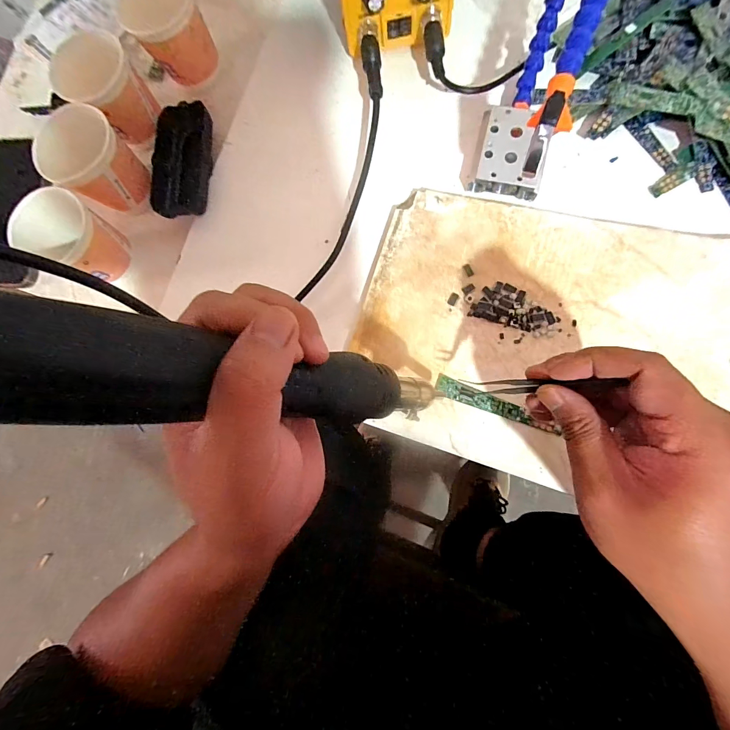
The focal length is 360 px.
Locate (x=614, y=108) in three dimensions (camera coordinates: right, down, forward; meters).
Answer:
(0.209, -0.215, 0.303)

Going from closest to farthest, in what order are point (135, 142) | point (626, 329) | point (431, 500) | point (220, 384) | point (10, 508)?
point (220, 384) < point (626, 329) < point (135, 142) < point (431, 500) < point (10, 508)

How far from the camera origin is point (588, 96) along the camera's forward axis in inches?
12.23

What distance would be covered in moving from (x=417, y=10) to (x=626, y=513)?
0.41 meters

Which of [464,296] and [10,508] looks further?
[10,508]

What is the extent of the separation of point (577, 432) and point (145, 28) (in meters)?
0.46

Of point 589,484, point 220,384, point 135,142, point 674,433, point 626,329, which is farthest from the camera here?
point 135,142

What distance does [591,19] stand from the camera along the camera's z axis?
23.3 centimetres

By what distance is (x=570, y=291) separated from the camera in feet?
0.96

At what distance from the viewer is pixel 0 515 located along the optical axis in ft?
3.74

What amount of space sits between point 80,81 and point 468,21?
35.3 centimetres

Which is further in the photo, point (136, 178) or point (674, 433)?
point (136, 178)

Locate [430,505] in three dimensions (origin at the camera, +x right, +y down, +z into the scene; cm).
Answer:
(16.9, 36.2, 92.9)

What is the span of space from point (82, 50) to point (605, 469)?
497 millimetres

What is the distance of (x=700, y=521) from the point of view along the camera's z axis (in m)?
0.16

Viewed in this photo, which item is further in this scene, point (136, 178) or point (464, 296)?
point (136, 178)

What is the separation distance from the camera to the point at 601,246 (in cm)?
29.5

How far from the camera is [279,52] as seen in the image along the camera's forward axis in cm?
36.3

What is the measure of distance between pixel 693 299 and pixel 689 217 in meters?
0.08

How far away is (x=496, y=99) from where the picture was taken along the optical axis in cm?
33.1

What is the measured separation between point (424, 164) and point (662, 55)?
0.20m

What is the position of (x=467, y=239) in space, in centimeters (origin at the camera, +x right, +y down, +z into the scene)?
(8.7, -10.7, 30.6)

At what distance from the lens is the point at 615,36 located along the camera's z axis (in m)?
0.31
